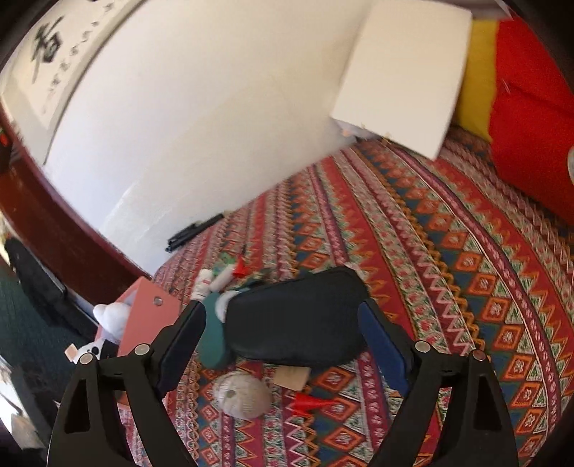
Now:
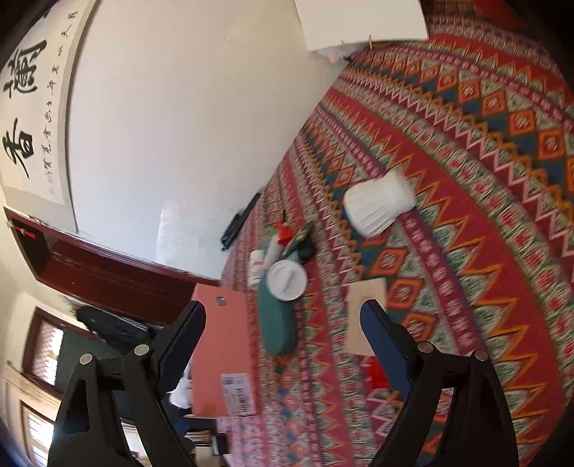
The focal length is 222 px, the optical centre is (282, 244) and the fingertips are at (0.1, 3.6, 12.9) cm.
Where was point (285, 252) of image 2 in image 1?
[238, 285]
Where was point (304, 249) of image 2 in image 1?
[255, 289]
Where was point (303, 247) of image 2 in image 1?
[255, 287]
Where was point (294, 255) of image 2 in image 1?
[245, 291]
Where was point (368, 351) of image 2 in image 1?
[293, 386]
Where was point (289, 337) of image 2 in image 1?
[223, 358]
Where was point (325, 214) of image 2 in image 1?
[283, 267]
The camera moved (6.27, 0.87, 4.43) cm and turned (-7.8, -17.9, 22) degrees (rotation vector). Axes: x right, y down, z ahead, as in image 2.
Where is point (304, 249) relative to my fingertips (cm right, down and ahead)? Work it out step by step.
Match in image 1: (255, 289)
Lens distortion: small
With the camera's turn undone = (255, 289) rotated by (7.8, 17.9, -22) degrees = (337, 253)
Disparity in x = 337 - 304 = 33 px
Pixels from centre = 337 - 282 = 55 px
Depth = (focal length * move right - pixels from centre * move ahead) / disparity = (222 * 6.27 - 55 * 4.43) / 33 = (1391.94 - 243.65) / 33 = 1148.29 / 33 = 34.8 cm
Right of the camera = (x - centre x) * depth / focal length = (304 - 282) * 34.8 / 222 = 3.4 cm
Down from the camera = (y - centre y) * depth / focal length = (249 - 244) * 34.8 / 222 = 0.8 cm
Offset = (right, down, depth) - fingertips = (3.4, 0.8, 34.8) - (0.1, 3.6, 12.9) = (3.3, -2.8, 21.9) cm
Between the fingers? no
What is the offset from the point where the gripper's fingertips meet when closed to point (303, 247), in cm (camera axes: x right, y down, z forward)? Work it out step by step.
Match in image 1: (255, 287)
Lens distortion: small
With the camera's turn undone = (255, 287) rotated by (7.8, 17.9, -22) degrees = (336, 251)
Disparity in x = 336 - 303 = 33 px
Pixels from centre = 336 - 282 = 54 px
Depth = (focal length * move right - pixels from centre * move ahead) / disparity = (222 * 6.27 - 54 * 4.43) / 33 = (1391.94 - 239.22) / 33 = 1152.72 / 33 = 34.9 cm
Right of the camera = (x - centre x) * depth / focal length = (303 - 282) * 34.9 / 222 = 3.3 cm
Down from the camera = (y - centre y) * depth / focal length = (247 - 244) * 34.9 / 222 = 0.5 cm
Offset = (right, down, depth) - fingertips = (3.3, 0.5, 34.9) - (0.1, 3.6, 12.9) = (3.2, -3.1, 22.0) cm
Between the fingers? no
